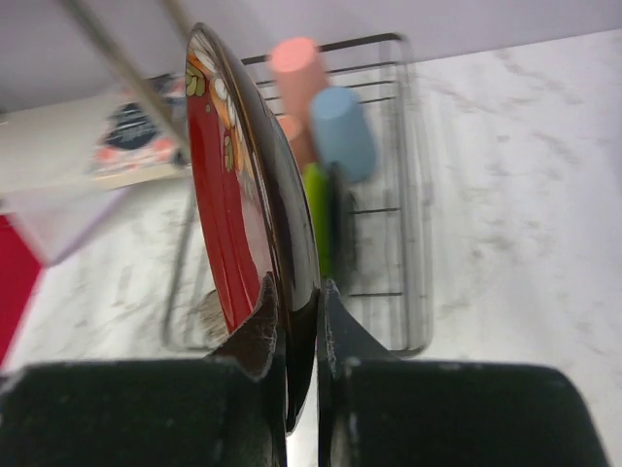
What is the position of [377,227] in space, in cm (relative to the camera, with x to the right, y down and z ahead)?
(8.8, -0.9, 48.8)

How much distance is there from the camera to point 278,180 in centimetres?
12.1

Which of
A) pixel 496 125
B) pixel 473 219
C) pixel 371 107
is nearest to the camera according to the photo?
pixel 473 219

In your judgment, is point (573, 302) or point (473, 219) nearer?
point (573, 302)

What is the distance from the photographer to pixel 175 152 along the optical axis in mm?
515

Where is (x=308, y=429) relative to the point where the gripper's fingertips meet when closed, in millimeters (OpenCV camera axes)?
(1, 185, 249)

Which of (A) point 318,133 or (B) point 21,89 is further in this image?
(B) point 21,89

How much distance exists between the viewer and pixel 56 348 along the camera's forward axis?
523 millimetres

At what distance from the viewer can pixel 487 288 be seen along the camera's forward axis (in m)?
0.419

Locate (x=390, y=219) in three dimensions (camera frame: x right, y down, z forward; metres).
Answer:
(0.104, -0.019, 0.488)

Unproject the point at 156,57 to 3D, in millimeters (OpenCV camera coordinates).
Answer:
(-252, -292, 624)

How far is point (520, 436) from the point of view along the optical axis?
30 millimetres

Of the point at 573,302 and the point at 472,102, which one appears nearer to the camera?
the point at 573,302

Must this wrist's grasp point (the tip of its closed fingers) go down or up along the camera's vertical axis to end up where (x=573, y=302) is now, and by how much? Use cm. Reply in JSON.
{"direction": "down", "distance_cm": 5.0}

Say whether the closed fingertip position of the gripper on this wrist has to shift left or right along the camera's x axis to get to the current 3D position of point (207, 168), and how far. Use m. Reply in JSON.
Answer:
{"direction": "left", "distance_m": 0.051}

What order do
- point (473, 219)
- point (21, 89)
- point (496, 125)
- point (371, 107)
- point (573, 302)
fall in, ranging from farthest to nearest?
point (21, 89)
point (371, 107)
point (496, 125)
point (473, 219)
point (573, 302)

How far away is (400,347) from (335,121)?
0.847 ft

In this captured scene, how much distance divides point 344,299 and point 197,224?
253 millimetres

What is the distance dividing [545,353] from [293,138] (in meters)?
0.351

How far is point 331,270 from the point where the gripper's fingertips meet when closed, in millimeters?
211

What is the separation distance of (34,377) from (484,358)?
42.5 centimetres

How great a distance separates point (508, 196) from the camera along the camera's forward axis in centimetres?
46.3

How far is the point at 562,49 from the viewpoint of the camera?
0.547 meters

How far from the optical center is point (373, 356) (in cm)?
7.6

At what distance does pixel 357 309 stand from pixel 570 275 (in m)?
0.232

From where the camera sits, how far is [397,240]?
1.550 feet

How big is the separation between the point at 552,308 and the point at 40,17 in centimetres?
80.7
